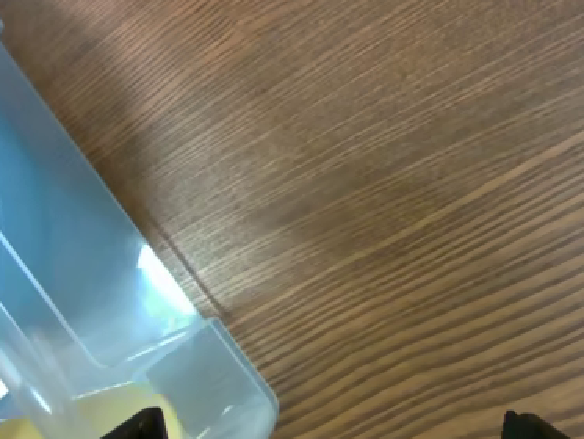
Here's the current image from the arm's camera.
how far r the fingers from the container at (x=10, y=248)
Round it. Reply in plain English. About 23 cm from the container.
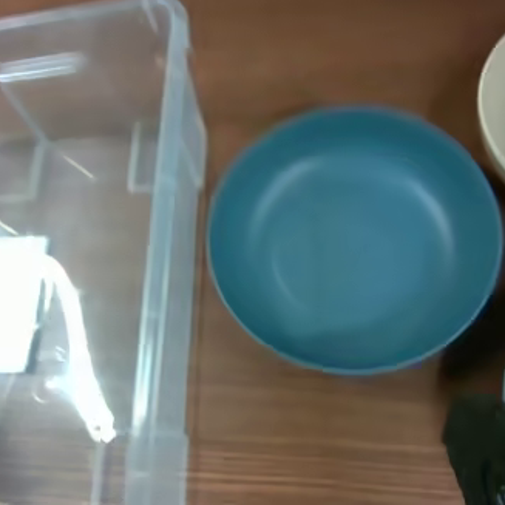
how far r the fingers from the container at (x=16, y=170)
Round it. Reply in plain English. About 45 cm from the container at (x=16, y=170).
